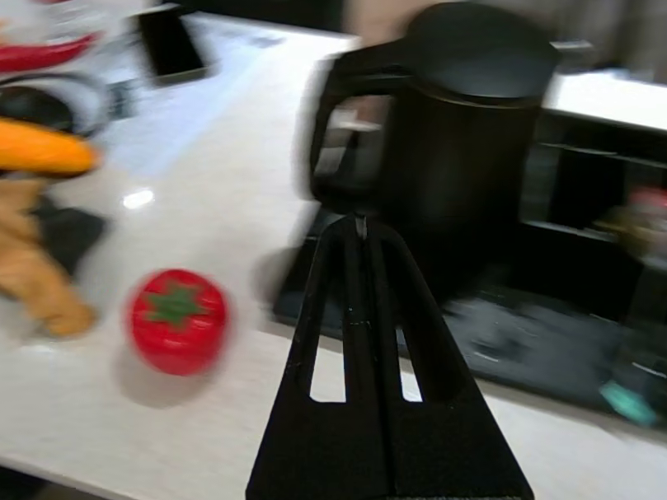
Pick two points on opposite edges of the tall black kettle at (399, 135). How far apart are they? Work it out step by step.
Actual span ≈ 15.2 cm
Opposite edges: (315, 115), (523, 166)
Span in the image = √((523 − 315)² + (166 − 115)²) = 214 px
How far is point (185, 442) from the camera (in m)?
0.39
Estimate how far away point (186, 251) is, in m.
0.49
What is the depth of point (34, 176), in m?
0.54
